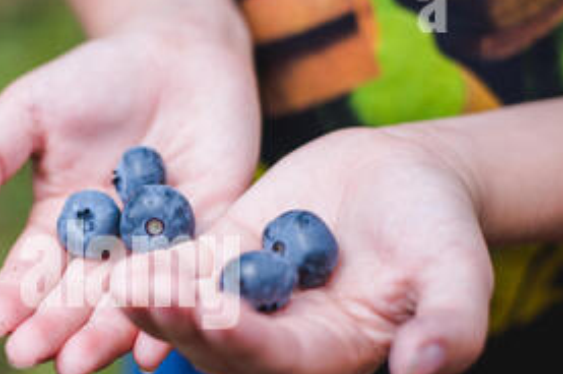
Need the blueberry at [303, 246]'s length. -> 1.5 cm
